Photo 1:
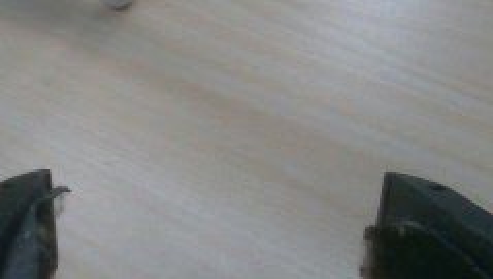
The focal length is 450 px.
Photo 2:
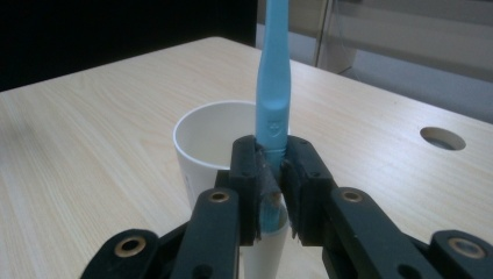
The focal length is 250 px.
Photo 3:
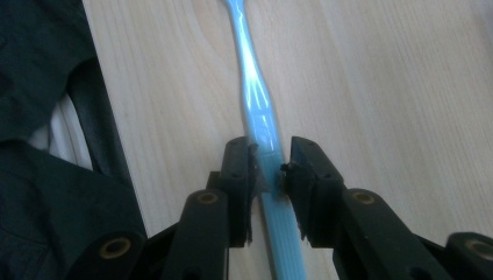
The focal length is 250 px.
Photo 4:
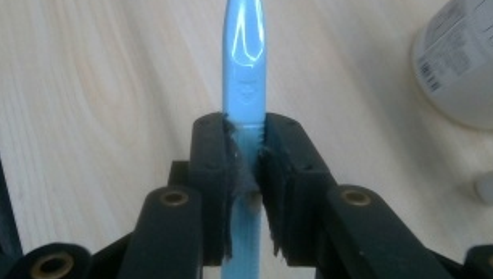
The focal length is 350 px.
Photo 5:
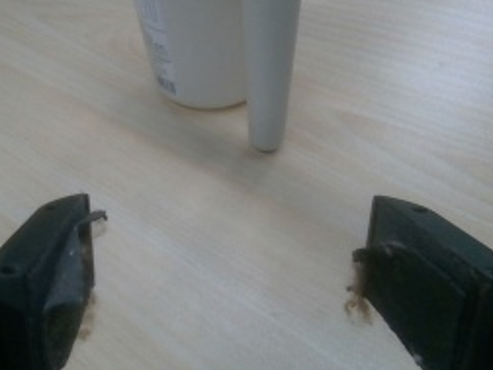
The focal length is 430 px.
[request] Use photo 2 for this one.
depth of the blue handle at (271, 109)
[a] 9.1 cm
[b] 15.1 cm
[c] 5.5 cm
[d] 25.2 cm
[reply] [a] 9.1 cm
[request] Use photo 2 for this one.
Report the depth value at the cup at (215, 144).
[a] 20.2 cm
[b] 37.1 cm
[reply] [a] 20.2 cm
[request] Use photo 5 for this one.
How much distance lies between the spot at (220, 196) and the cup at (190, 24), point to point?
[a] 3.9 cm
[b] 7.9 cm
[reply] [b] 7.9 cm
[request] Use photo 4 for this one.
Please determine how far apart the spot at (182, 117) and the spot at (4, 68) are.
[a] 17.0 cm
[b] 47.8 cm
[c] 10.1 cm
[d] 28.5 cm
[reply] [c] 10.1 cm
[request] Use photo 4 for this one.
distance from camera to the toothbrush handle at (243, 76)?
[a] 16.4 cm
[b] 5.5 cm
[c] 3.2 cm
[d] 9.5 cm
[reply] [d] 9.5 cm
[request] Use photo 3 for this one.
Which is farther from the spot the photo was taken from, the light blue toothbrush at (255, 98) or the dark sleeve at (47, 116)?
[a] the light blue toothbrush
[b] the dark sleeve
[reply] [b] the dark sleeve
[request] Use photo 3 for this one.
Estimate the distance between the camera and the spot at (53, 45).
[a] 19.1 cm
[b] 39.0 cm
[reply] [a] 19.1 cm
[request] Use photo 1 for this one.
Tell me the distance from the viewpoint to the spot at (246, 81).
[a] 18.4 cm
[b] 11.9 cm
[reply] [a] 18.4 cm
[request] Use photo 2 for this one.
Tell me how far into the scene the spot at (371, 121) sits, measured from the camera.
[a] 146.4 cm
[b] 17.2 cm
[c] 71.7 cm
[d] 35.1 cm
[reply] [d] 35.1 cm
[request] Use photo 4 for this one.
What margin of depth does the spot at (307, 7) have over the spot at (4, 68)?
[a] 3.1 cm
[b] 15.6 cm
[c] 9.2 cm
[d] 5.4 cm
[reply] [a] 3.1 cm
